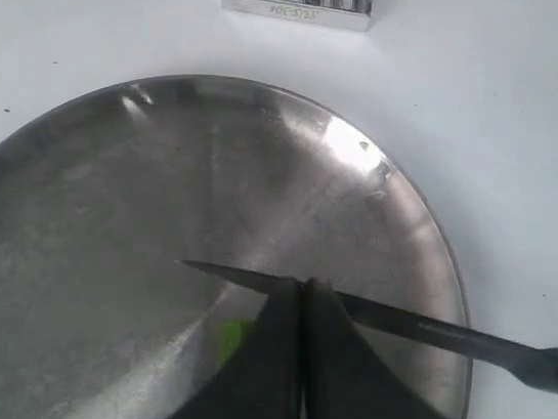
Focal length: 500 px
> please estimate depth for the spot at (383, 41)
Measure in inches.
I'd say 13.6 in.
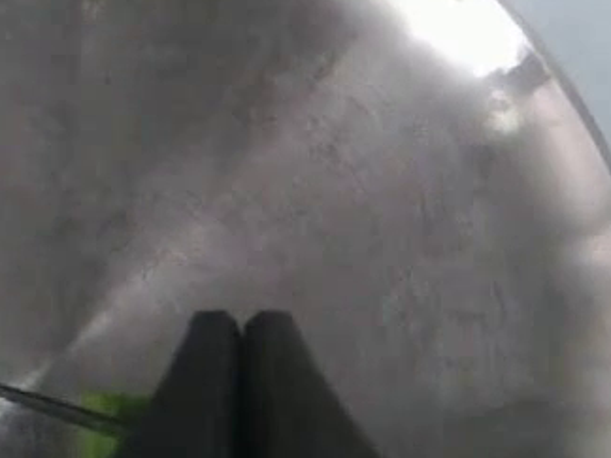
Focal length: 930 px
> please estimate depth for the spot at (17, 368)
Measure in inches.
I'd say 7.3 in.
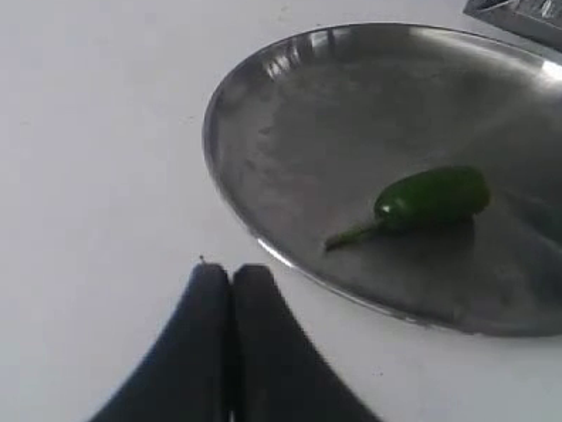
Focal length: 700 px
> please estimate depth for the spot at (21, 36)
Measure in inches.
I'd say 18.2 in.
